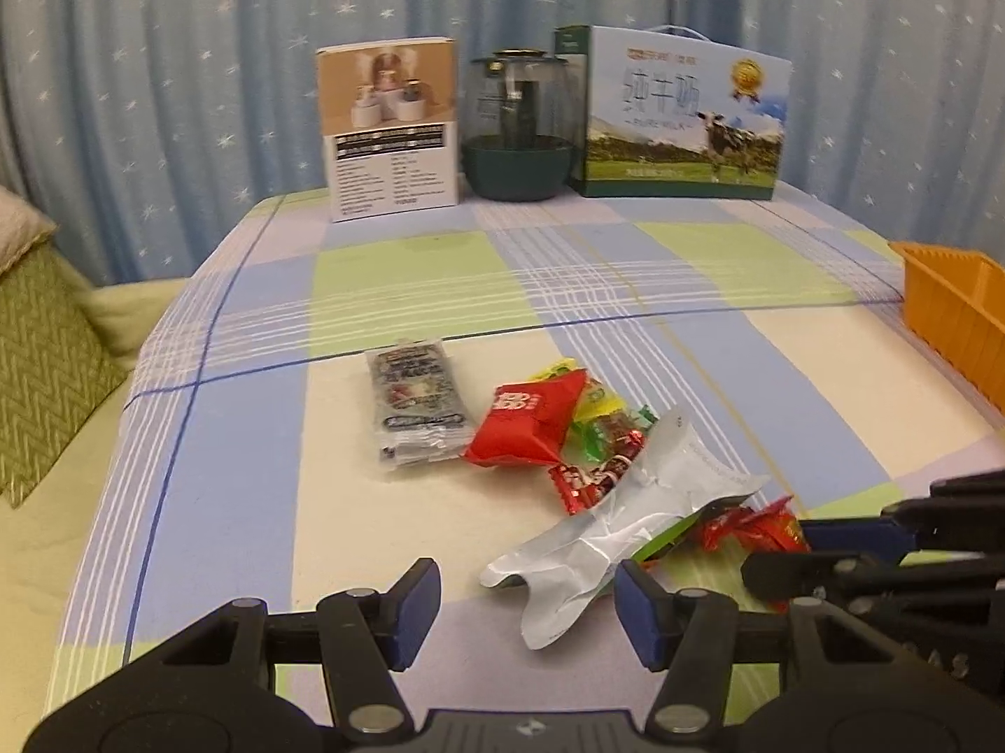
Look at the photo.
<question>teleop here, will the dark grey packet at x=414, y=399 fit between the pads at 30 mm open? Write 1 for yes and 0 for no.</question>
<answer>0</answer>
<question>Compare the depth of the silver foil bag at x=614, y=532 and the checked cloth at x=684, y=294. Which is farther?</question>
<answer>The checked cloth</answer>
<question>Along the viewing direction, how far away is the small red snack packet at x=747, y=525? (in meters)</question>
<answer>About 0.190 m</answer>
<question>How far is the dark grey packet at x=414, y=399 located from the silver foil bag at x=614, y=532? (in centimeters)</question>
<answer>About 11.4 cm</answer>
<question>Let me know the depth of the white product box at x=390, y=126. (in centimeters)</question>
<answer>About 43.5 cm</answer>
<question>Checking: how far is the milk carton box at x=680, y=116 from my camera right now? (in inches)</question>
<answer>About 19.6 in</answer>
